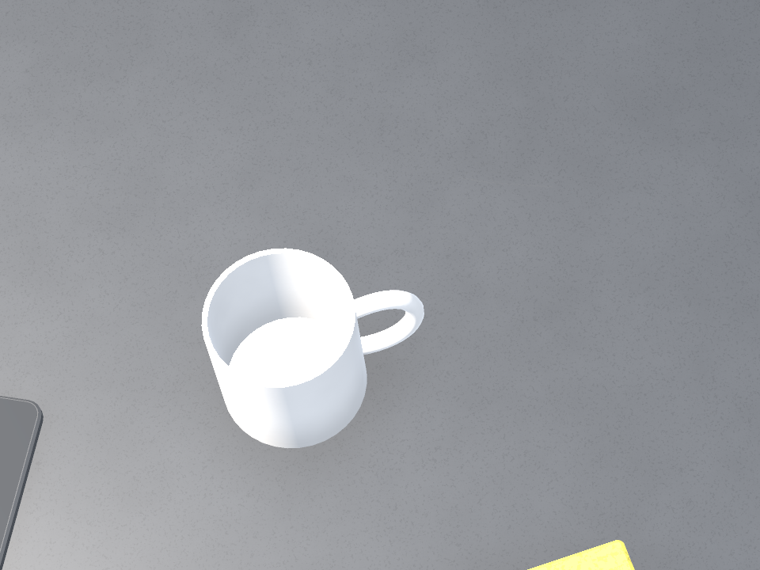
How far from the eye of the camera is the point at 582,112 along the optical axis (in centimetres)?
125.6

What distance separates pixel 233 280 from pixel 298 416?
8.0 cm

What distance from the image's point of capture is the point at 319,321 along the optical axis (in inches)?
47.34

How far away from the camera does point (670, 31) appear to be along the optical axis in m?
1.28

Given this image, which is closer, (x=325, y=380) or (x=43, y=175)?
(x=325, y=380)

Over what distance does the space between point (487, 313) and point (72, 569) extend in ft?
0.88

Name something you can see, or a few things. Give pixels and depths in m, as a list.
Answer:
- mug (290, 340): 1.199 m

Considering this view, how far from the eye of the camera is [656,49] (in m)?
1.27

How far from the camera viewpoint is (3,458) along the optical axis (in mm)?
1174

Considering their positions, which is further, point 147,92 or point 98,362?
point 147,92

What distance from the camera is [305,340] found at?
119.8 cm

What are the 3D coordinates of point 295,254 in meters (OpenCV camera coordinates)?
(-0.045, -0.016, 1.134)

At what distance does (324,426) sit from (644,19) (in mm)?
325

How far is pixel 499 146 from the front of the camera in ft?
4.10

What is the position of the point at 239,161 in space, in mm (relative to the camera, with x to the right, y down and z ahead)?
(-82, -73, 1257)

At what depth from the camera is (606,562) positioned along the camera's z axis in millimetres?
1095

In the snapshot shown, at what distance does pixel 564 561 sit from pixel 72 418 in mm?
289
